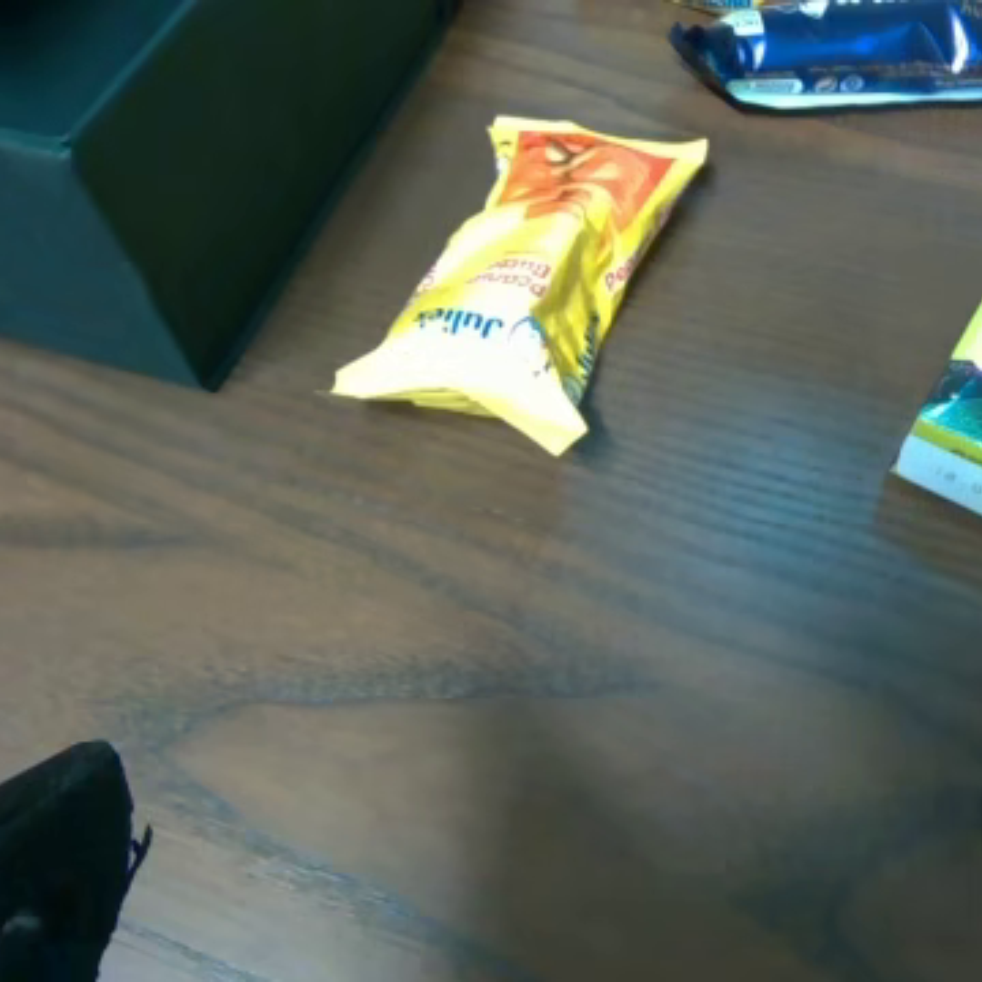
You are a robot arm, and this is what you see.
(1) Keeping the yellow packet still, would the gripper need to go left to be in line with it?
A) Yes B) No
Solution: A
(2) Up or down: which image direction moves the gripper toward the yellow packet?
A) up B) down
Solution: A
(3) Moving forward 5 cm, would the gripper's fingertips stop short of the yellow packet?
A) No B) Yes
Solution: B
